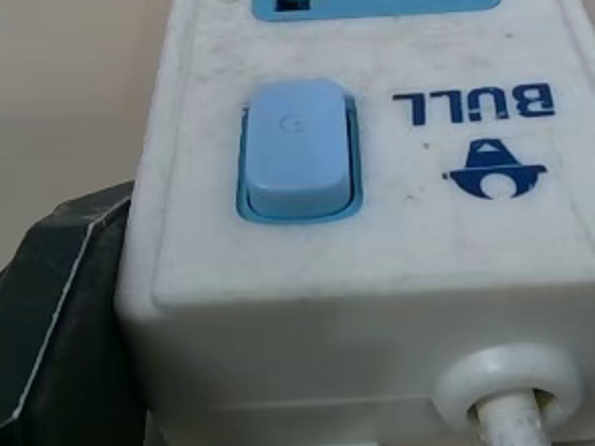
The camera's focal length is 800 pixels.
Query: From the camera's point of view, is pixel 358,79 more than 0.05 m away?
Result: yes
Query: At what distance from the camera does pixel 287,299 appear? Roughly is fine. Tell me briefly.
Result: Pixel 287,299 sits about 0.07 m away.
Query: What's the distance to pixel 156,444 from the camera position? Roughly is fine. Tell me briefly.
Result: Its depth is about 0.10 m.
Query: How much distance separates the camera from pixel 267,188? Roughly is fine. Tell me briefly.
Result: The depth is 0.08 m.
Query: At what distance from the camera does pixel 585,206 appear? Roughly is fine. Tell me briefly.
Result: Close to 0.08 m.
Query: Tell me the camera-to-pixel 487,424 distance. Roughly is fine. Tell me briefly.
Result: It's 0.08 m away.
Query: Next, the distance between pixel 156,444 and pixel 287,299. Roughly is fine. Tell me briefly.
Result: Somewhere around 0.03 m.
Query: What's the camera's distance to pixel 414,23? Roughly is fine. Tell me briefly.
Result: 0.10 m, roughly.
